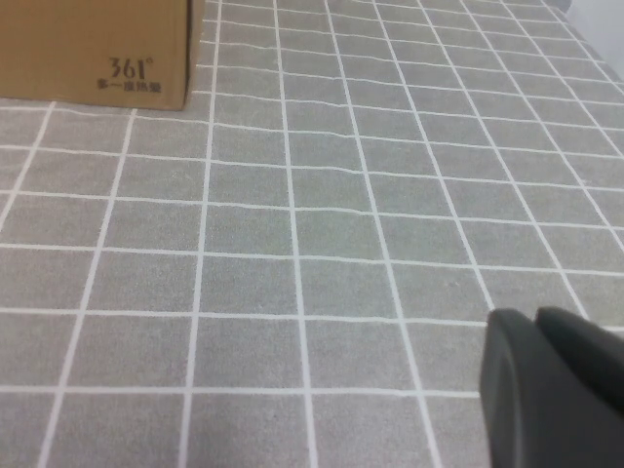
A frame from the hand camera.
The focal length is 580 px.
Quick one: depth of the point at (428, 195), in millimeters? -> 351 millimeters
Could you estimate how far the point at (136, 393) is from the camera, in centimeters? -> 22.9 centimeters
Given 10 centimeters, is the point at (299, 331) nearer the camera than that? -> nope
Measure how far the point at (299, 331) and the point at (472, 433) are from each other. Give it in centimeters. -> 8.2 centimeters
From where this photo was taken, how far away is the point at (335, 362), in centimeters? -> 25.3 centimeters
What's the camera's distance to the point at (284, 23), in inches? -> 19.8 inches
